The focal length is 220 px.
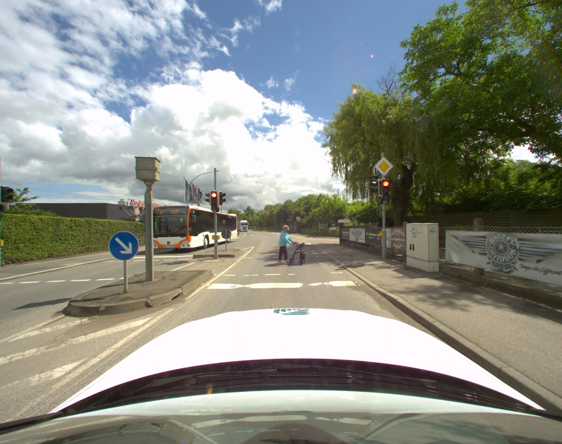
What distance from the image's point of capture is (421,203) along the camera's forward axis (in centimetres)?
1925

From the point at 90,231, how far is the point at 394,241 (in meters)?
16.3

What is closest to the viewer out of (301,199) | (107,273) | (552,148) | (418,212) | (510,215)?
(107,273)

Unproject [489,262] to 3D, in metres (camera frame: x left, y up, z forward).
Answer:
(-4.40, -0.84, 4.46)

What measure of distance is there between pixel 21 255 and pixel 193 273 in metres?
9.04

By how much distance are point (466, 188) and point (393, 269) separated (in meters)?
15.9

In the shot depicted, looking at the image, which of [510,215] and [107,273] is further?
[510,215]

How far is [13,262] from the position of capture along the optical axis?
9523 millimetres

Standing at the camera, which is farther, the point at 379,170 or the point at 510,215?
the point at 510,215

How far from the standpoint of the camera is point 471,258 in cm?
496

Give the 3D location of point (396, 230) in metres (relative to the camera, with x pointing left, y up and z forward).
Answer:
(-4.52, -0.31, 8.45)

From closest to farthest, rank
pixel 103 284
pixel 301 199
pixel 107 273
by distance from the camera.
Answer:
pixel 103 284, pixel 107 273, pixel 301 199

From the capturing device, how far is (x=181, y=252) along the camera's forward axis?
14.0 meters

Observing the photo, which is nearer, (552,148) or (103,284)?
(103,284)

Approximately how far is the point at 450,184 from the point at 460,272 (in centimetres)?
1177

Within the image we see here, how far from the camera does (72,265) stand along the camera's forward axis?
9.61 m

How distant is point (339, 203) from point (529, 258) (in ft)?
103

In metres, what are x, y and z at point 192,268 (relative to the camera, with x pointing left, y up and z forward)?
(3.19, -1.68, 8.14)

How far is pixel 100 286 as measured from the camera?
6023mm

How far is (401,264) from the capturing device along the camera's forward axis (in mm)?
7361

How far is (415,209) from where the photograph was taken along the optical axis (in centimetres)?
1979

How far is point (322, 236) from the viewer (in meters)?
32.9

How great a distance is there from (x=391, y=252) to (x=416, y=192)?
39.0ft
